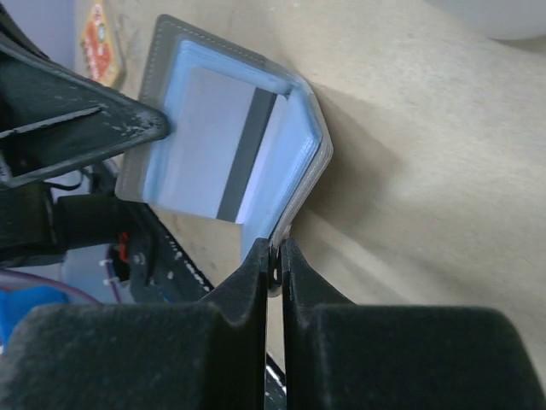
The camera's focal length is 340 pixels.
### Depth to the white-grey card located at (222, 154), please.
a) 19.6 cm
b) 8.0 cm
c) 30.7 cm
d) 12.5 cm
a

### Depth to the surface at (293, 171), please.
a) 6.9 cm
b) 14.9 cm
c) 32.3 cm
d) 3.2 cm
b

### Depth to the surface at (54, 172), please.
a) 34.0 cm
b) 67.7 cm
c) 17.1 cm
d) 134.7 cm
c

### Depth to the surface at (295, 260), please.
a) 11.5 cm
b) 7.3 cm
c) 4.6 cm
a

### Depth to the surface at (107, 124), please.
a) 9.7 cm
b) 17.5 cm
b

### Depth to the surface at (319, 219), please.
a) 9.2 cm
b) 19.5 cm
b

